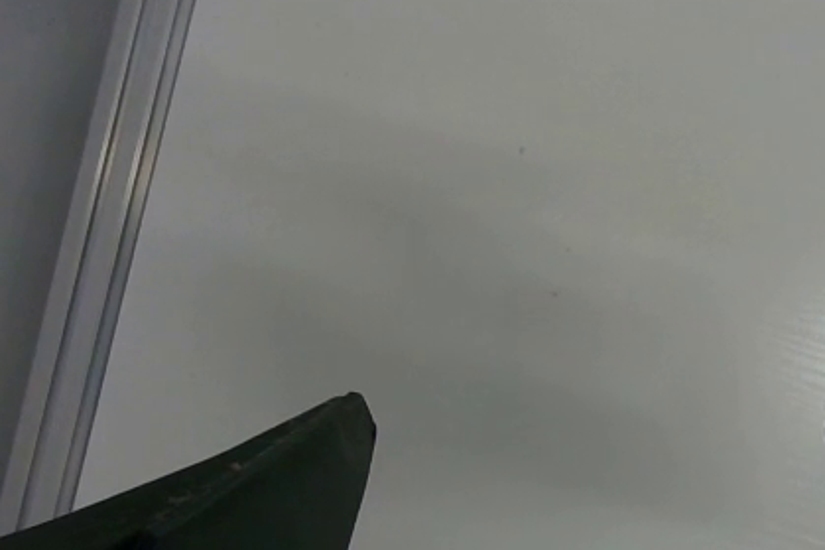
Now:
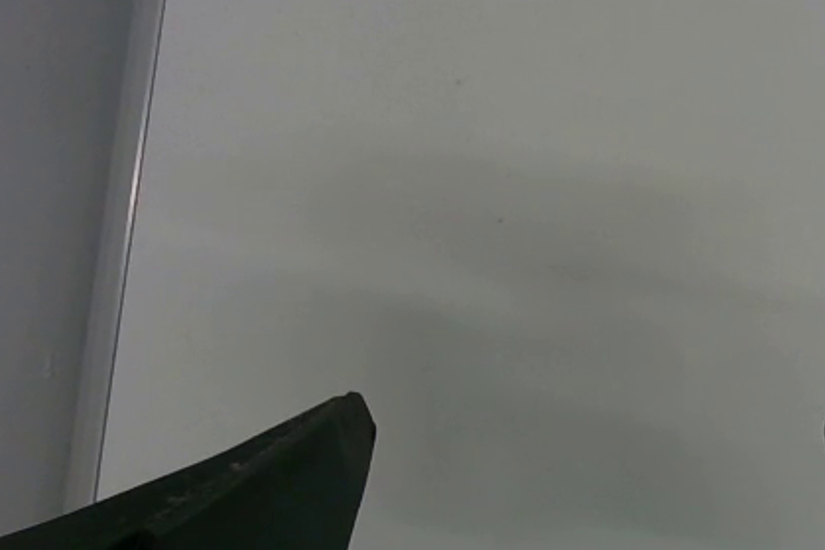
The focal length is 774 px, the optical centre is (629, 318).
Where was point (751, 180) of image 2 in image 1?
[805, 283]
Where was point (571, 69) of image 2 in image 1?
[638, 154]
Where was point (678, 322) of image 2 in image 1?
[725, 410]
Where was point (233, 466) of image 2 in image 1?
on the gripper
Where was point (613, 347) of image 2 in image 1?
[659, 429]
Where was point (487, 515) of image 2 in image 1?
out of view
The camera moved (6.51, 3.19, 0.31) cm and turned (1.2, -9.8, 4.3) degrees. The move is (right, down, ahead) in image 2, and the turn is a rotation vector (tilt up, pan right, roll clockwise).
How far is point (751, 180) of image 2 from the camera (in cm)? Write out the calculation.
In image 1: (805, 283)
Lens distortion: small
With the camera's turn undone = (805, 283) rotated by (-1.2, 9.8, -4.3) degrees = (948, 279)
Shift in x = 948 - 751 = 197 px
Pixels from centre = 948 - 629 = 319 px
Depth = (focal length * move right - pixels from centre * move ahead) / shift = (774 * 6.51 - 319 * 0.31) / 197 = (5038.74 - 98.89) / 197 = 4939.85 / 197 = 25.1 cm
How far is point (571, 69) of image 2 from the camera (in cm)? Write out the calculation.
In image 1: (638, 154)
Lens distortion: small
With the camera's turn undone = (638, 154) rotated by (-1.2, 9.8, -4.3) degrees = (760, 163)
Shift in x = 760 - 571 = 189 px
Pixels from centre = 760 - 629 = 131 px
Depth = (focal length * move right - pixels from centre * move ahead) / shift = (774 * 6.51 - 131 * 0.31) / 189 = (5038.74 - 40.61) / 189 = 4998.13 / 189 = 26.4 cm
